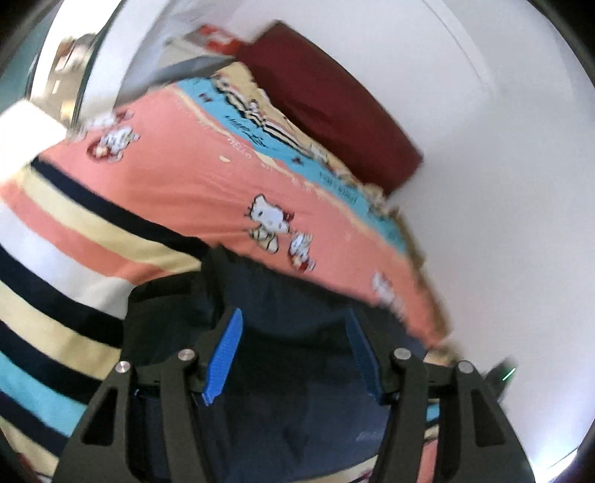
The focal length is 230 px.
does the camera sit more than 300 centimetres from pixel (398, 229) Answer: No.
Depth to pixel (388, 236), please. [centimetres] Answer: I'd estimate 125.9 centimetres.
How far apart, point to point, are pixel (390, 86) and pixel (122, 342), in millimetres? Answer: Just about 1792 millimetres.
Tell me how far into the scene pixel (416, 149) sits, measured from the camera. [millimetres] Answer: 1438 millimetres.
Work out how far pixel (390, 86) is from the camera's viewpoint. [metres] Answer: Roughly 1.162 metres from the viewpoint.
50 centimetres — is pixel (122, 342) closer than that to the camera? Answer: Yes.
